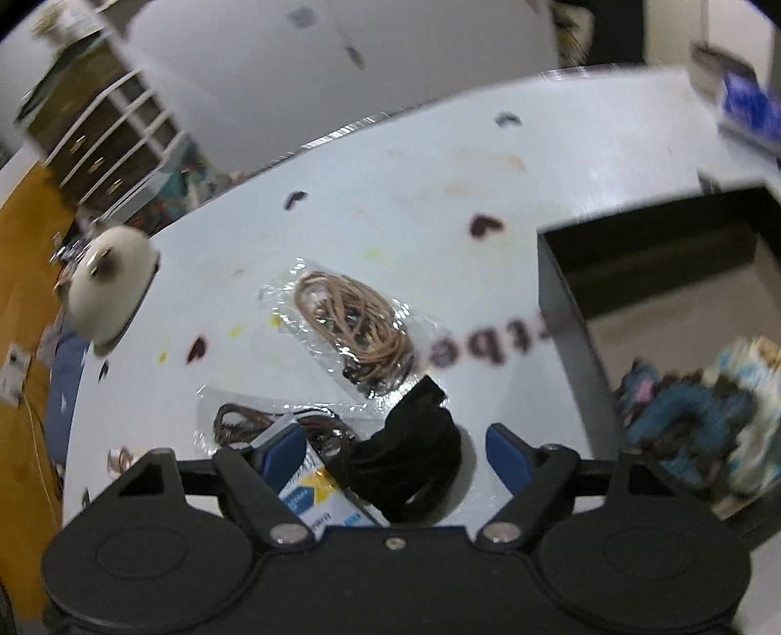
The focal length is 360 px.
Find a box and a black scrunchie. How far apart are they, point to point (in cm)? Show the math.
Box: pixel (663, 283), depth ≈ 20.1 cm
Black scrunchie: pixel (405, 468), depth ≈ 17.4 cm
Gap in the image plane ≈ 20.8 cm
Depth gap = 20.1 - 17.4 = 2.7 cm
Total distance = √(gap in the image plane² + depth gap²) = √(20.8² + 2.7²) = 21.0 cm
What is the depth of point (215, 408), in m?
0.28
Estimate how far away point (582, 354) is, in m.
0.16
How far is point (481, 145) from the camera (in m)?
0.33
